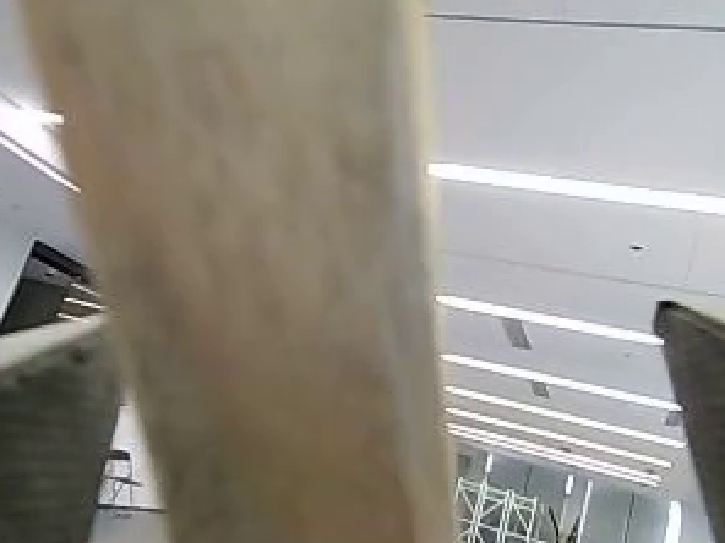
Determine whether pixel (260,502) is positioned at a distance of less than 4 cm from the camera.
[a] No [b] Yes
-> [a] No
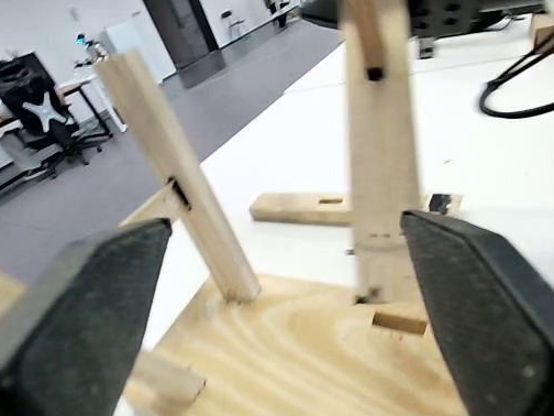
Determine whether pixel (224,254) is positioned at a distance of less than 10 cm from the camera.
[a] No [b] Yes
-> [a] No
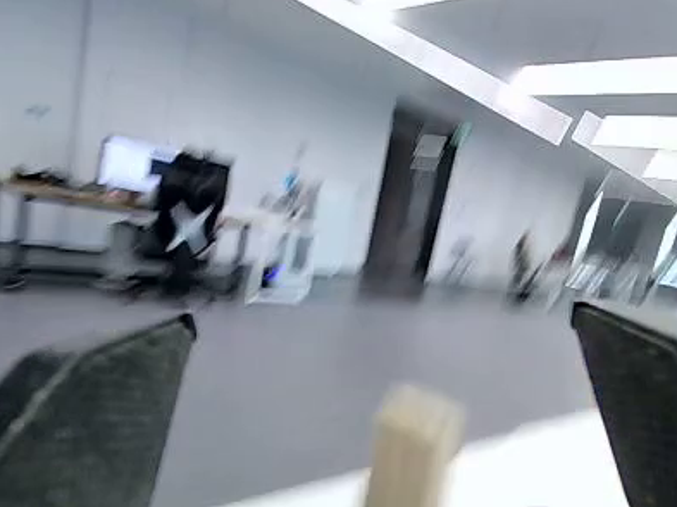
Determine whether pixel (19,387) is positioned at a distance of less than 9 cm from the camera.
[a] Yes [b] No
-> [a] Yes
